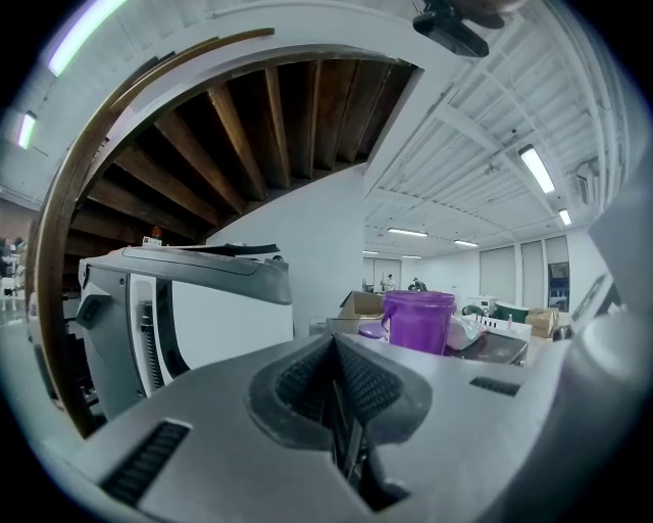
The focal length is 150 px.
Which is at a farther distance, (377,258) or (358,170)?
(377,258)

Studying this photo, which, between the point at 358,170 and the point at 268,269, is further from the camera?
the point at 358,170

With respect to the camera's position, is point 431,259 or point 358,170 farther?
point 431,259

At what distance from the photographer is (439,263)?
16.310 feet

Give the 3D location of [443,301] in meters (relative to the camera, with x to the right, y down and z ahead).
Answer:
(0.211, 0.081, 0.247)

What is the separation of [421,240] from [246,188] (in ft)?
15.19

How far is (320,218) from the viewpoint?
5.462 ft

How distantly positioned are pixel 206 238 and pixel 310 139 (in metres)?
1.41

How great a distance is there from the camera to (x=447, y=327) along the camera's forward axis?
10.40 inches

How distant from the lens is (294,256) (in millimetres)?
1596

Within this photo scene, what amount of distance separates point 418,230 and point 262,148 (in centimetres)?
423.9

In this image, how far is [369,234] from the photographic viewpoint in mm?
4356

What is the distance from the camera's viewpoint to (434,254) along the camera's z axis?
4.97 meters

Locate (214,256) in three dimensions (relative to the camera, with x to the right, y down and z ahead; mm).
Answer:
(-271, -5, 310)

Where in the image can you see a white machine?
(184, 306)

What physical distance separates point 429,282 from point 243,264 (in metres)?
6.24

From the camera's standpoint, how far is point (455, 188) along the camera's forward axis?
2054 mm

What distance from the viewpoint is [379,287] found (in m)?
5.30
